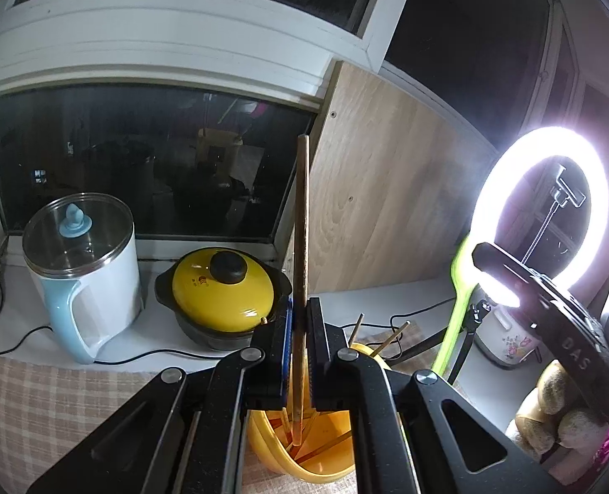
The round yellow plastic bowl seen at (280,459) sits 6 in from the camera.
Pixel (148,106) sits 11 in from the camera.
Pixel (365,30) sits 11 in from the camera.
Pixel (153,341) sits 12 in from the camera.
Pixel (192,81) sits 11 in from the camera.
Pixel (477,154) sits 20 in from the camera.
